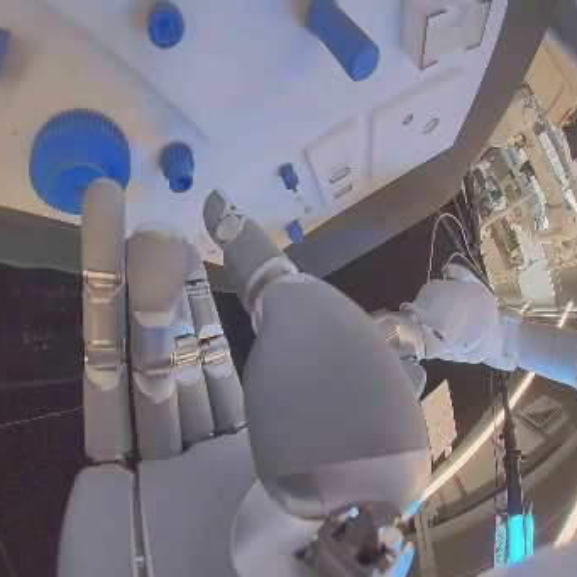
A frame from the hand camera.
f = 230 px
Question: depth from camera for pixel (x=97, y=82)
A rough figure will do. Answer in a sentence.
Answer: From the look of it, pixel (x=97, y=82) is 7 cm from the camera.

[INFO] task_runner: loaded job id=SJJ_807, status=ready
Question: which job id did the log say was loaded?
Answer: SJJ_807

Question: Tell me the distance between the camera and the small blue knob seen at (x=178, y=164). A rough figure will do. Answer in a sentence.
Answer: The small blue knob seen at (x=178, y=164) appears at a camera distance of 13 cm.

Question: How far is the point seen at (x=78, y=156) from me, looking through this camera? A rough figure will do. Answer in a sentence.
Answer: The point seen at (x=78, y=156) is at a depth of 8 cm.

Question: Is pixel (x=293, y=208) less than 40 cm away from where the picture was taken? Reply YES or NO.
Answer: YES

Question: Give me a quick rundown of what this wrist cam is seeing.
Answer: A grey jointed robot hand is reaching toward a white surface with several blue parts on it, including toothed gears and a cylinder. Another white and grey robot limb is visible on the right, with a cluttered, brightly lit room behind it.

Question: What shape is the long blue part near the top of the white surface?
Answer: a cylinder with a rounded edge

